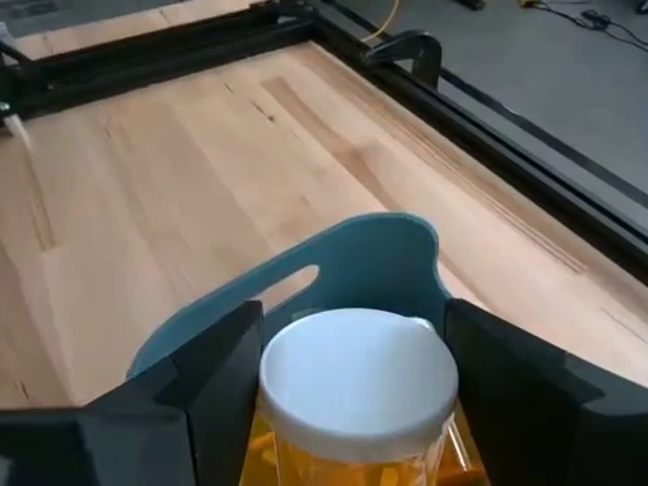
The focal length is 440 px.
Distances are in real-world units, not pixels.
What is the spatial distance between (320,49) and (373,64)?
8.4cm

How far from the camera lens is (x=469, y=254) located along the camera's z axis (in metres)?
0.291

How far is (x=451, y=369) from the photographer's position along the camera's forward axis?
8.9 centimetres

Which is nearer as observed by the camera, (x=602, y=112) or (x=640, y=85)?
(x=602, y=112)

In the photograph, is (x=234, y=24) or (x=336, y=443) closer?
(x=336, y=443)

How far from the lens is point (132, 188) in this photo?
12.92 inches

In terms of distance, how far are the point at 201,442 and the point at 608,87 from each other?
2.685 meters

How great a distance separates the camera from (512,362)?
0.247 ft

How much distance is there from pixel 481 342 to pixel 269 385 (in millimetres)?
42

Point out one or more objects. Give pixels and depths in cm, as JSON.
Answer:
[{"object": "white cap", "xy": [359, 362], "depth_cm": 9.1}, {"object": "orange medicine bottle", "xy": [359, 390], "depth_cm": 8.5}]

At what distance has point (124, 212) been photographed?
31.2cm

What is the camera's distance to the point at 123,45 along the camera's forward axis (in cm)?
44.5

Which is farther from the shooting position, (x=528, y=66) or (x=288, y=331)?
(x=528, y=66)

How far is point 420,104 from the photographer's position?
39.6 cm

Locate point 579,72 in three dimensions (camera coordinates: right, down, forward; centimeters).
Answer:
(132.4, -88.5, 227.8)

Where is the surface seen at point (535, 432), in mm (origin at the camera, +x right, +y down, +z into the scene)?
(33, 30, 69)

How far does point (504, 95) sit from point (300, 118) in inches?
79.99

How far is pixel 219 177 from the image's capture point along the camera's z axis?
338 millimetres
